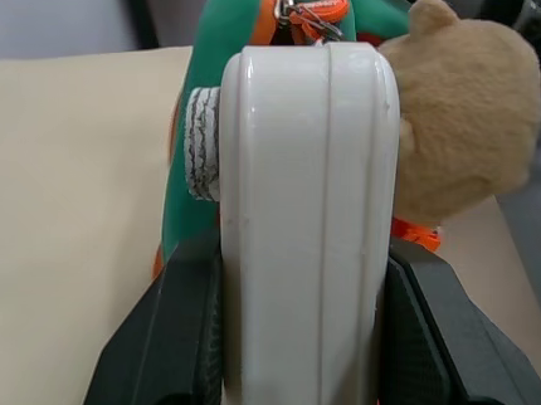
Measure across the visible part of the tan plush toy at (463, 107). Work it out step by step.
Real size ≈ 7.0 cm
Edge pixels: (454, 13), (473, 204)
Size in the image = √((473 − 454)² + (204 − 13)²) = 192 px
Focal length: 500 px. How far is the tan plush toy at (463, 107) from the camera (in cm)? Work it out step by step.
Depth = focal length × real size / size in the image = 500 × 7.0 / 192 = 18.2 cm
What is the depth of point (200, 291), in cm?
7.0
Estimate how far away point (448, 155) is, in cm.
17.3
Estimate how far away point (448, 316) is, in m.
0.065
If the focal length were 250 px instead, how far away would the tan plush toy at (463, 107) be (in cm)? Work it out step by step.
Depth = focal length × real size / size in the image = 250 × 7.0 / 192 = 9.1 cm
